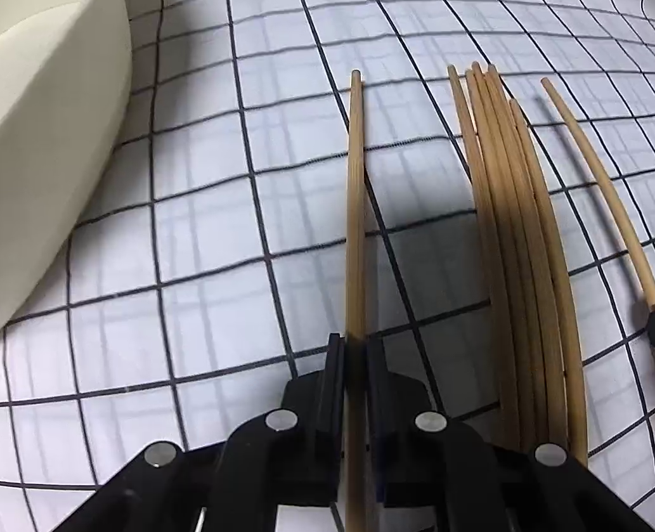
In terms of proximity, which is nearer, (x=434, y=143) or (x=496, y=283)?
(x=496, y=283)

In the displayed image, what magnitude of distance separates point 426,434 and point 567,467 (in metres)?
0.032

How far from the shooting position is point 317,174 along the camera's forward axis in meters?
0.163

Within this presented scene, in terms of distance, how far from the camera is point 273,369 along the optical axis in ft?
0.449

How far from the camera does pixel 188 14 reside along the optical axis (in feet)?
0.663

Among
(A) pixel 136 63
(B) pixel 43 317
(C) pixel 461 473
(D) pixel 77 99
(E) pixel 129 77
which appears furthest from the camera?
(A) pixel 136 63

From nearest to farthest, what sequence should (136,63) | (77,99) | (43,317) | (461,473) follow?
(461,473)
(77,99)
(43,317)
(136,63)

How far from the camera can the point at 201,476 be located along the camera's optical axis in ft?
0.239

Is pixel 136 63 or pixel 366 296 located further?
pixel 136 63

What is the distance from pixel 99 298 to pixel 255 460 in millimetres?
116

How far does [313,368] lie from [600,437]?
125mm

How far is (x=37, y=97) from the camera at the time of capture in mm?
90

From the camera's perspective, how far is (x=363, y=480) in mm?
117

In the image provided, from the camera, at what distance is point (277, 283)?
0.147 meters

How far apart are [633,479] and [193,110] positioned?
27.5cm

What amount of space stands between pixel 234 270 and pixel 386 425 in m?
0.092

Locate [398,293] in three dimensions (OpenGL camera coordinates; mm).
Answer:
(27, -10, -146)

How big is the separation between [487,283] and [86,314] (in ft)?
0.550

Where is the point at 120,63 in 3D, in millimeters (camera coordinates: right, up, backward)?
(-99, 93, -146)

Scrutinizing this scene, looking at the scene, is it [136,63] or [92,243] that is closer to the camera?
[92,243]

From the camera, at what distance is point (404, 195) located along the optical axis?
15.9 centimetres

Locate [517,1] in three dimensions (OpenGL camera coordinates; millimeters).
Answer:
(137, 195, -212)

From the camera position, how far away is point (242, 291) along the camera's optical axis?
0.481 feet
